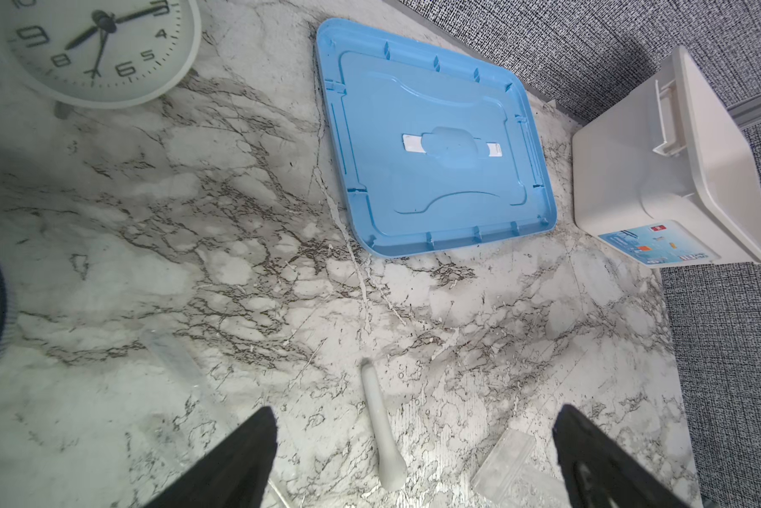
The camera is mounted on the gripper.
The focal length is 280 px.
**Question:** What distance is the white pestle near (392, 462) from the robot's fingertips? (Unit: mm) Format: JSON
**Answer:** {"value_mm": 184}

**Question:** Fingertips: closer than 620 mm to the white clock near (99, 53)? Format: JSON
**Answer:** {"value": true}

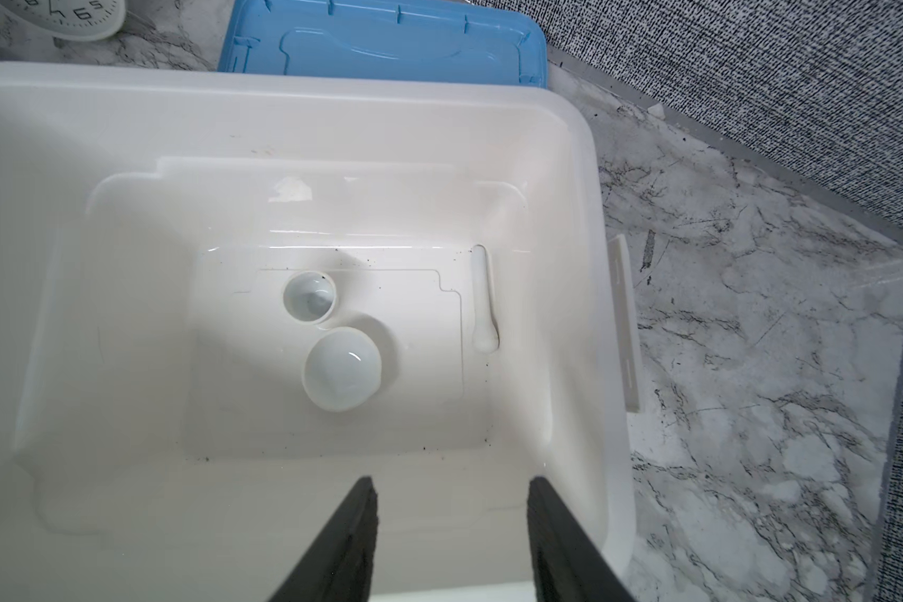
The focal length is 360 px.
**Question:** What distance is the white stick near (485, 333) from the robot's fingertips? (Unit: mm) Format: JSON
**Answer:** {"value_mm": 243}

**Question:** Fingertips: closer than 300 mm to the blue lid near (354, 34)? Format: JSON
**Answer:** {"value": false}

